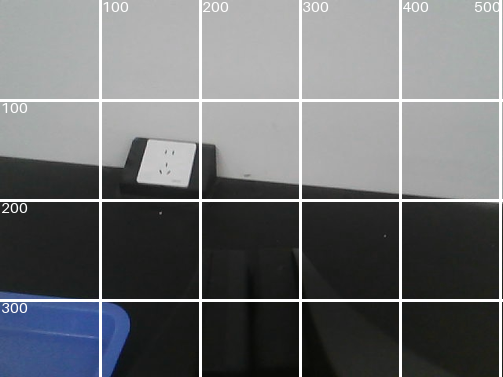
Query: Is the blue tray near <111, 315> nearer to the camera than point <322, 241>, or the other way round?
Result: Looks like the blue tray near <111, 315>.
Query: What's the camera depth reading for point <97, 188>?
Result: It's 669 mm away.
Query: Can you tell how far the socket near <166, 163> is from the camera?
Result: That's 661 mm.
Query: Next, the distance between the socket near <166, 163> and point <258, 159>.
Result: Roughly 162 mm in a straight line.
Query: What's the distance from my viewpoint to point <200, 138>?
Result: 692 mm, roughly.
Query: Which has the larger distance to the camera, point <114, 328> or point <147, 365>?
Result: Point <114, 328>, it's more distant.
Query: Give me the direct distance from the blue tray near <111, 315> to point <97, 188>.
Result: Close to 315 mm.
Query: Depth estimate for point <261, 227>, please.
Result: The depth is 599 mm.
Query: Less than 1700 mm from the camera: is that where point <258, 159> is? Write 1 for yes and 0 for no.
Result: 1
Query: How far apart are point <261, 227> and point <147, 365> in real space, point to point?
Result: approx 534 mm
